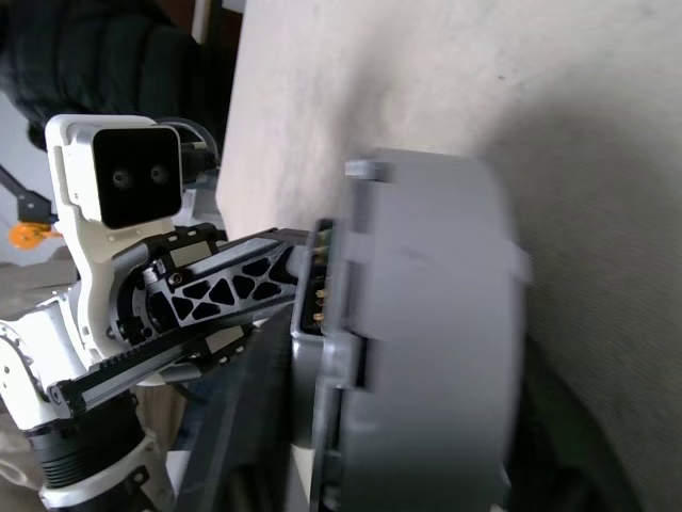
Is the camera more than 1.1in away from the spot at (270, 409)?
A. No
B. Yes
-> B. Yes
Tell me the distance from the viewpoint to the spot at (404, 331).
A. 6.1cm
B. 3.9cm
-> A. 6.1cm
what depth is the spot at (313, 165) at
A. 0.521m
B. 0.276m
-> B. 0.276m
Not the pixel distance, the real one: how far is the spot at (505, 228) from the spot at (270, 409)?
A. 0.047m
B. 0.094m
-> A. 0.047m
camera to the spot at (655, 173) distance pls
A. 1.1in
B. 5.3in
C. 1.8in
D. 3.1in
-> D. 3.1in
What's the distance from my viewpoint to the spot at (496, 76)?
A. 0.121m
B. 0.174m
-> A. 0.121m
